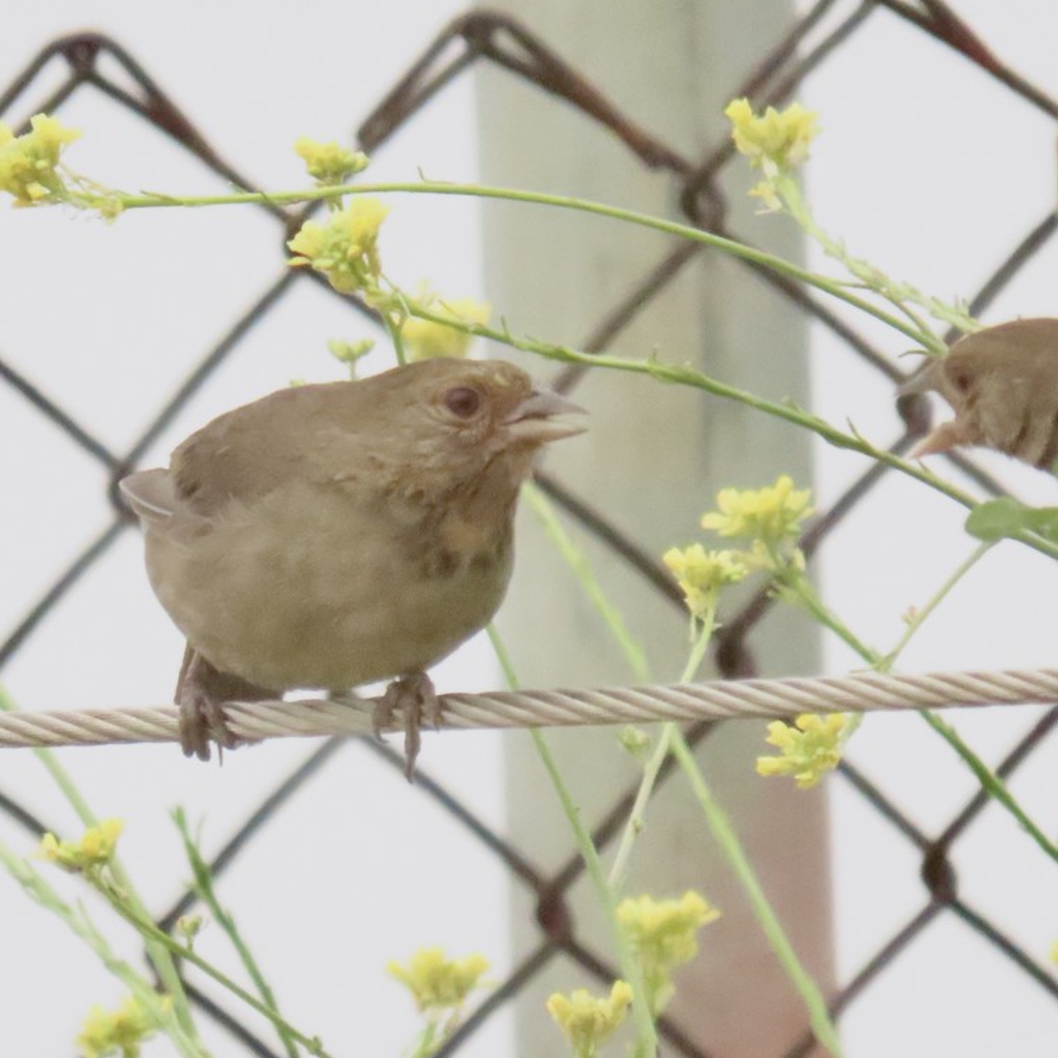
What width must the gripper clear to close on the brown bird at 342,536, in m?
I'd put it at 0.071 m.
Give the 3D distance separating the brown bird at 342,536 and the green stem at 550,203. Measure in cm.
Close to 15.0 cm.
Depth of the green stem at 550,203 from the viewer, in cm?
Its depth is about 59.4 cm.
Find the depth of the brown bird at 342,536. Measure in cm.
Estimated at 72.2 cm.
